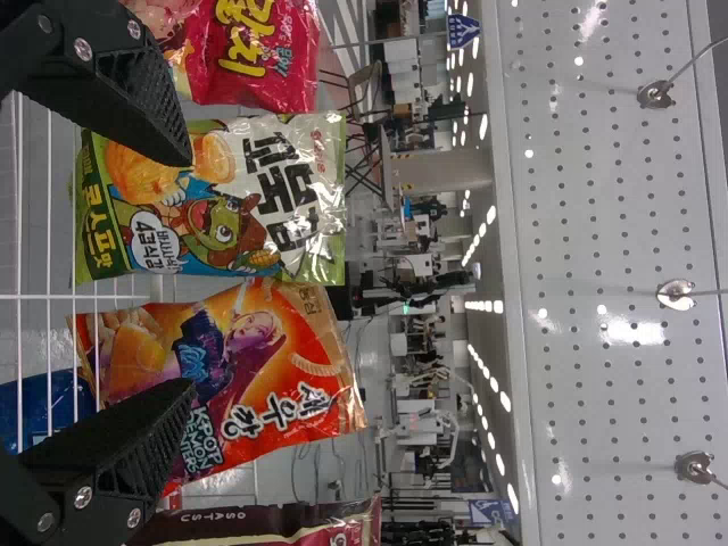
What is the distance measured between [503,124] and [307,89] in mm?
189

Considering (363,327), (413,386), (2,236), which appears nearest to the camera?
(2,236)

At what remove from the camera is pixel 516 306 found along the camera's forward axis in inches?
15.48

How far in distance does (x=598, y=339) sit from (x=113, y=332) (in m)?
0.414

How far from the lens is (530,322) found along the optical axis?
39.2 cm

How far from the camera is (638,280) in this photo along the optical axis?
1.255 feet

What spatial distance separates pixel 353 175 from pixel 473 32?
205.1 centimetres

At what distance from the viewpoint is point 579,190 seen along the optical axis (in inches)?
15.52

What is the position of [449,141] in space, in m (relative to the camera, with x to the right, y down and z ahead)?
(1.155, -1.848, 6.411)

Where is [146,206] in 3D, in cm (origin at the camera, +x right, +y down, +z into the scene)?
(-17.4, -5.0, 34.9)

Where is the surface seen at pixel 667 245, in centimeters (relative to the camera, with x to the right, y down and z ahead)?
(25.5, -2.2, 38.0)

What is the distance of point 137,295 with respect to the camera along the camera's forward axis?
423 millimetres

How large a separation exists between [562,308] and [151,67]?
364 mm

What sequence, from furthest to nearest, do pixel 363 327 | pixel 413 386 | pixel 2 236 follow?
pixel 413 386, pixel 363 327, pixel 2 236

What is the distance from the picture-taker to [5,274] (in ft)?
1.146

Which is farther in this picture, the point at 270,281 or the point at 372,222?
the point at 372,222

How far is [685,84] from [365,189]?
204.47 inches

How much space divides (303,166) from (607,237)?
0.899 feet

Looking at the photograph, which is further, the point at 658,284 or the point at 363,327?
the point at 363,327

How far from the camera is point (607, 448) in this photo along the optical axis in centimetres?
37.8

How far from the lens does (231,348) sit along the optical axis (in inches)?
14.89

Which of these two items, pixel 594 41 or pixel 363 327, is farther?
pixel 363 327

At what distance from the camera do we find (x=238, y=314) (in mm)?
387
